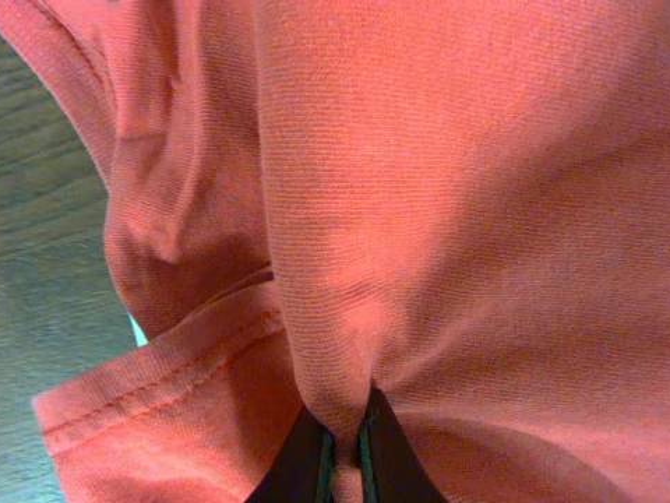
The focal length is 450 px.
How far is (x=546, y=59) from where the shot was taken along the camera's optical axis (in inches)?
3.82

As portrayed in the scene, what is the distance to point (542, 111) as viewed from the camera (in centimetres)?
10.0

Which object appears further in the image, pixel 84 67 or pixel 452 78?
pixel 84 67

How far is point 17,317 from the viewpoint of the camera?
149 millimetres

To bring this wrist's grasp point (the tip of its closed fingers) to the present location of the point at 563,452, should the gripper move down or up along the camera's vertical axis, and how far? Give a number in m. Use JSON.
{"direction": "down", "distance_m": 0.019}

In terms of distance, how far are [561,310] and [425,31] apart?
0.235 ft

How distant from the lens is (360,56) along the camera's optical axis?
0.083 meters

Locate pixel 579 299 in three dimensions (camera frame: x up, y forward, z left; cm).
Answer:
(-1.2, 10.8, -6.0)

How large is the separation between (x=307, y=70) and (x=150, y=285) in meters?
0.070

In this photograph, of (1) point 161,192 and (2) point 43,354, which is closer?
(1) point 161,192

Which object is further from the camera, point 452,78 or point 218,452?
point 218,452

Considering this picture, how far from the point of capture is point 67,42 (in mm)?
122

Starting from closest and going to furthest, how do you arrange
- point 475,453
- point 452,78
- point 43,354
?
point 452,78, point 475,453, point 43,354

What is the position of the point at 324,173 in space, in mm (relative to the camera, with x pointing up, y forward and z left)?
(14, 84, 2)

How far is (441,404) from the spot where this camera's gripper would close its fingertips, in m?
0.027

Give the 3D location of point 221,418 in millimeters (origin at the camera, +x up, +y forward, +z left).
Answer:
(-43, 117, 29)

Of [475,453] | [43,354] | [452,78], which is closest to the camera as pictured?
[452,78]

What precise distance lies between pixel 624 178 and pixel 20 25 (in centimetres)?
16.3

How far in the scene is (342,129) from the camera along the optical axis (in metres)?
0.084

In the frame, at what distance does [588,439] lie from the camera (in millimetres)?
115

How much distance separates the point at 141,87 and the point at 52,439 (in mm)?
96

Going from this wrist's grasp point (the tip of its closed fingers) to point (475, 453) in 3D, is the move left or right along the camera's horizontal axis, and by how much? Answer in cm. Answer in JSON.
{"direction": "right", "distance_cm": 3.4}

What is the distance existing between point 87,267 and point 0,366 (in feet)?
0.148

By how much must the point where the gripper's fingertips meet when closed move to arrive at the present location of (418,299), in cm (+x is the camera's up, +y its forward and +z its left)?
(2.3, 0.7, -1.6)

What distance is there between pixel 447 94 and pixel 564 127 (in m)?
0.031

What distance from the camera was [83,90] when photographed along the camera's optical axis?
0.408ft

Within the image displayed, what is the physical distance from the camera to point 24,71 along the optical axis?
0.452ft
